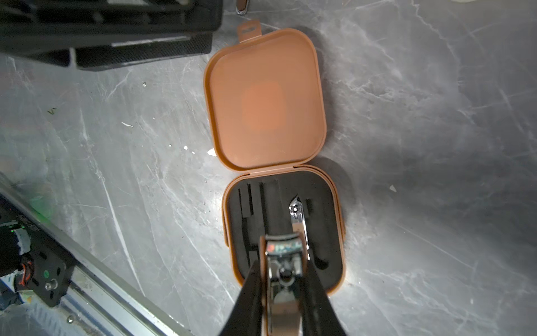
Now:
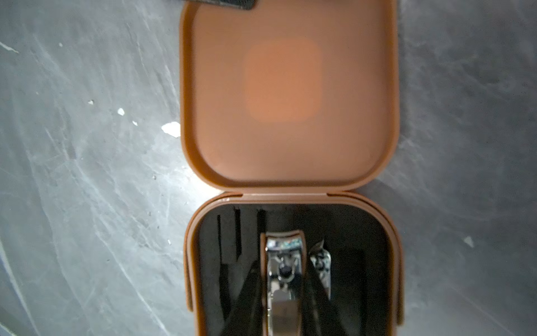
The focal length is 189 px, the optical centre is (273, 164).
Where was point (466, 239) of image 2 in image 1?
[390, 187]
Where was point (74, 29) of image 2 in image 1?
[160, 110]
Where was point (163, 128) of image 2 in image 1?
[208, 152]
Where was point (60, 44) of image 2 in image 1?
[153, 118]
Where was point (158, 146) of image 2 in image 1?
[206, 163]
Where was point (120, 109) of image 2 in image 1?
[185, 146]
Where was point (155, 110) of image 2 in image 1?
[203, 143]
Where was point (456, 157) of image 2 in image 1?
[372, 138]
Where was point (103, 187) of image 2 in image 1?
[177, 192]
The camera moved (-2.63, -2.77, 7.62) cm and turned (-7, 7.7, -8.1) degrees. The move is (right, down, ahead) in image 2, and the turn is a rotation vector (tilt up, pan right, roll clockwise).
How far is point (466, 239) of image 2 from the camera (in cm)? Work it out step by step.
In image 1: (390, 187)
Lens distortion: small
Corrected for the turn = (390, 187) rotated by (7, -7.7, 8.1) degrees = (354, 176)
Shift in x = 354 - 466 = -112 px
Pixels from centre = 354 - 273 = 81 px
Depth = (focal length * move right - pixels from centre * move ahead) / shift = (189 * (-2.63) - 81 * 7.62) / (-112) = (-497.07 - 617.22) / (-112) = -1114.29 / (-112) = 9.9 cm
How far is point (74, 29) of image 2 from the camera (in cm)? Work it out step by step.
In image 1: (160, 110)
Lens distortion: small, but non-square pixels can throw off triangulation
Estimated depth ≈ 11.5 cm
